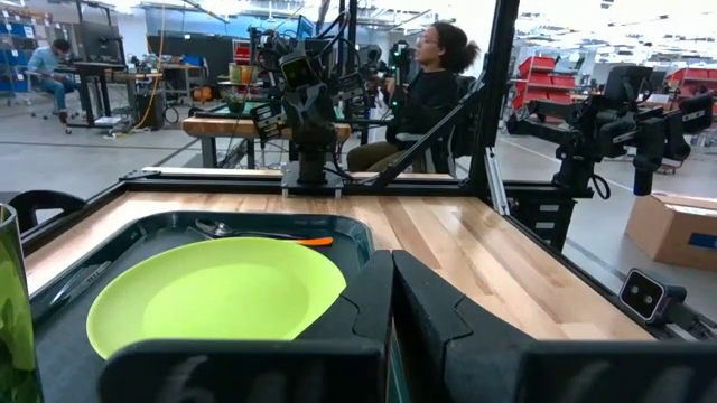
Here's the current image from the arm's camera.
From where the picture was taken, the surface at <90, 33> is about 448.8 cm away.
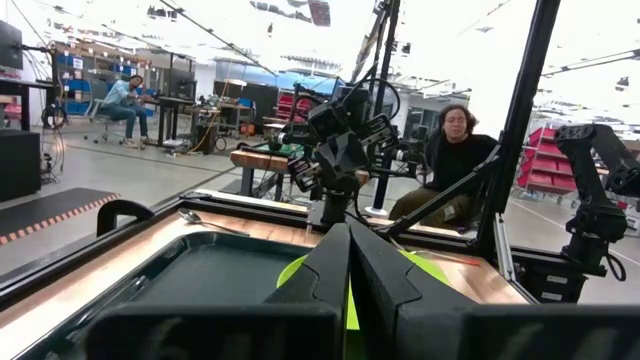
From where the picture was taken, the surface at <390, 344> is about 6.5 cm away.
